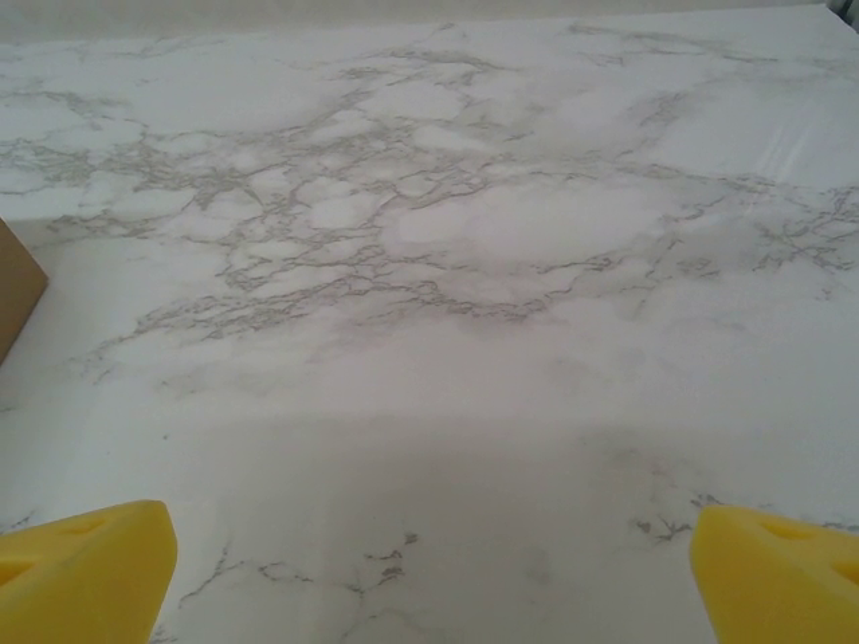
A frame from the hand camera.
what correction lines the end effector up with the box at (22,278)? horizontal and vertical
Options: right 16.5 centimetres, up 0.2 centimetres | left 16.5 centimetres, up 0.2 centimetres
left 16.5 centimetres, up 0.2 centimetres
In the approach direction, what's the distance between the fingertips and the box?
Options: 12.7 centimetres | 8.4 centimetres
12.7 centimetres
